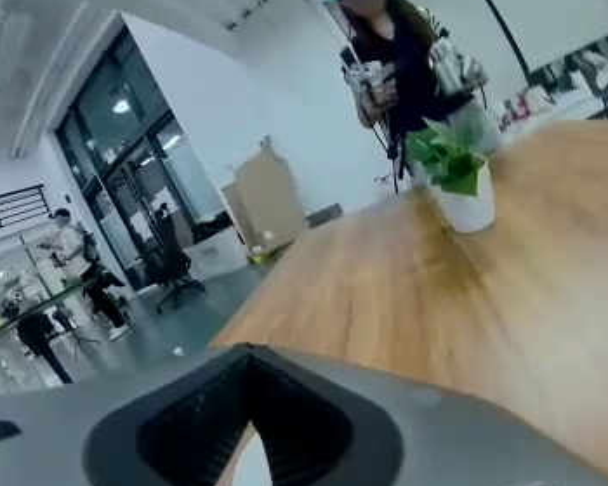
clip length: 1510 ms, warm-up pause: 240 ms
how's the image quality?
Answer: a bit soft and blurry, with a strong tilt
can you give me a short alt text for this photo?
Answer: a tilted view from a gripper over a wooden table in a bright workspace, with a potted plant and people nearby.
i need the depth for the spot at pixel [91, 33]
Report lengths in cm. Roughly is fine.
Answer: 230
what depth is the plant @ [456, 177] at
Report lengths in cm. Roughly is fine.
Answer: 39
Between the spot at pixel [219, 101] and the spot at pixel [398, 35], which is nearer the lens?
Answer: spot at pixel [398, 35]
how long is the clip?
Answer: the clip is 1510 ms long.
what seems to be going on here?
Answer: someone across the table seems to be wearing or holding some equipment, maybe for a robot demo, but the exact task isn't clear.
